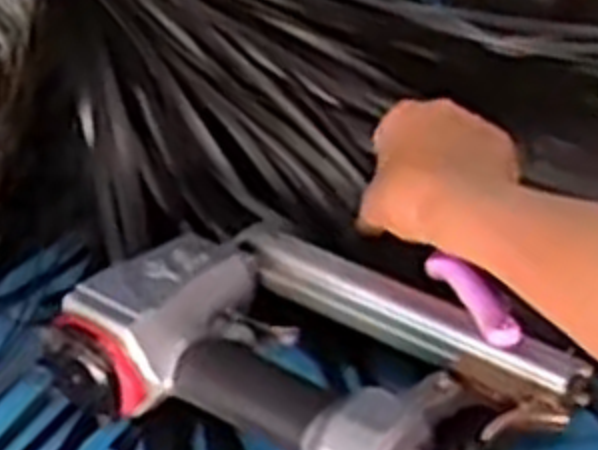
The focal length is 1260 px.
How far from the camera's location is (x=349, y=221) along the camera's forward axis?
75.7 centimetres

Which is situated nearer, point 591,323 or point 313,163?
point 591,323

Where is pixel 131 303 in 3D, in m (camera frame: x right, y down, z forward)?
(-0.084, 0.039, 0.639)

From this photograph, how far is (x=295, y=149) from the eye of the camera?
2.536ft

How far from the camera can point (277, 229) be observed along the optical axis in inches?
29.04

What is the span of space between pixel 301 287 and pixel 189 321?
0.214 ft

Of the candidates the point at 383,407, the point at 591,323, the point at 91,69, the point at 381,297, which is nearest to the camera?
the point at 591,323

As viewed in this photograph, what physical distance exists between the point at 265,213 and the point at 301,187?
0.03m

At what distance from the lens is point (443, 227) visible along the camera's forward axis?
0.63 meters

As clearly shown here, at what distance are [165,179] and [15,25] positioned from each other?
128mm

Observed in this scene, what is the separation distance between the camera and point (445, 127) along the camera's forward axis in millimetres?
694

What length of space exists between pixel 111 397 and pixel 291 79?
24.1 centimetres

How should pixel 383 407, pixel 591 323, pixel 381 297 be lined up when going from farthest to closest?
pixel 381 297
pixel 383 407
pixel 591 323

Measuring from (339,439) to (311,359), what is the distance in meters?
0.10

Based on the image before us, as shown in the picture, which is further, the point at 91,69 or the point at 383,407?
the point at 91,69

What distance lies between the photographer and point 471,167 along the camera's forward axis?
2.156 ft

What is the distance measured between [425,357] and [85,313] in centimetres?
17.5

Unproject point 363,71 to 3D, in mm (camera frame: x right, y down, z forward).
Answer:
(40, -97, 791)

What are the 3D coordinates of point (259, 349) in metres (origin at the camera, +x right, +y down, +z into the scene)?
(-0.021, 0.065, 0.665)

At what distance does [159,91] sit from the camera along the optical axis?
2.525ft

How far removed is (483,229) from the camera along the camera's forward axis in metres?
0.60

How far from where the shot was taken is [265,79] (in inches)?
30.37

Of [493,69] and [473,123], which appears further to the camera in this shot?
[493,69]
